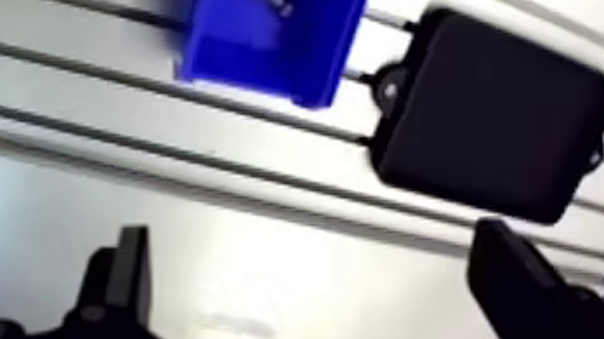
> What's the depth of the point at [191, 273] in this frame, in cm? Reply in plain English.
From the viewpoint of this photo, the point at [191, 273] is 55.9 centimeters away.
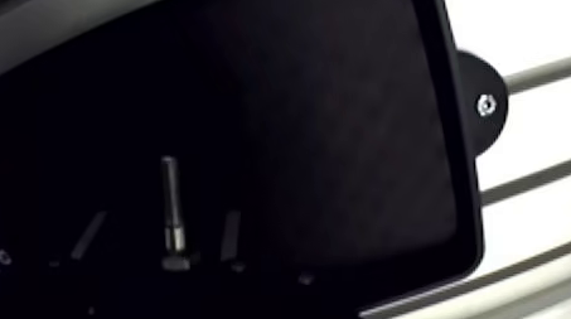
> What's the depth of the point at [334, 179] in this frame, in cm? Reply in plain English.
From the viewpoint of this photo, the point at [334, 179] is 19.5 centimeters away.
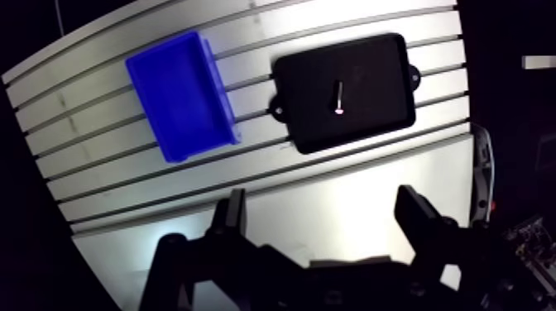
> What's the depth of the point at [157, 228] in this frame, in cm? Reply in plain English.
From the viewpoint of this photo, the point at [157, 228] is 53.4 centimeters away.
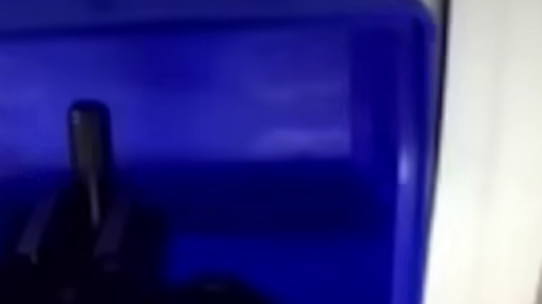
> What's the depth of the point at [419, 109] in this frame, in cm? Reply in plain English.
From the viewpoint of this photo, the point at [419, 109] is 15.2 centimeters away.
